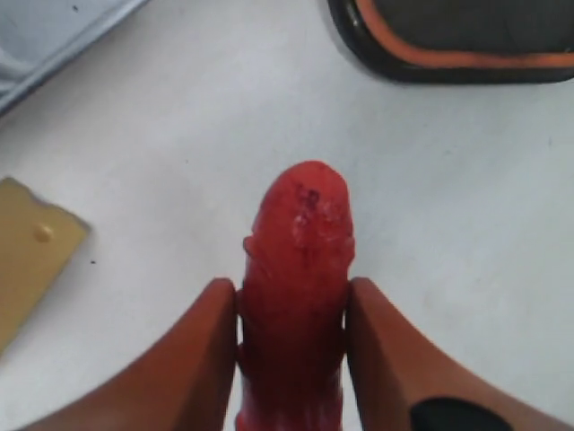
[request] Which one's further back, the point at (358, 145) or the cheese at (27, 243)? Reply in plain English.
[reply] Of the point at (358, 145) and the cheese at (27, 243), the more remote from the camera is the point at (358, 145).
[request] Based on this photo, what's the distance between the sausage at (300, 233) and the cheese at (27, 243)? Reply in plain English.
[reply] The sausage at (300, 233) and the cheese at (27, 243) sit about 3.9 inches from each other.
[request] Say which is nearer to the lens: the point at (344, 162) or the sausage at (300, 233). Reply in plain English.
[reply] Between the point at (344, 162) and the sausage at (300, 233), the one more in the foreground is the sausage at (300, 233).
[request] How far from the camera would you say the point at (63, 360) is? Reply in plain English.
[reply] The scene depth at the point at (63, 360) is 6.3 inches.
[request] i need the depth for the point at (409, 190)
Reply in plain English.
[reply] The point at (409, 190) lies at roughly 7.8 inches from the camera.
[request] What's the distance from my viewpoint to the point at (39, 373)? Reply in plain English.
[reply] The distance between the lens and the point at (39, 373) is 6.2 inches.
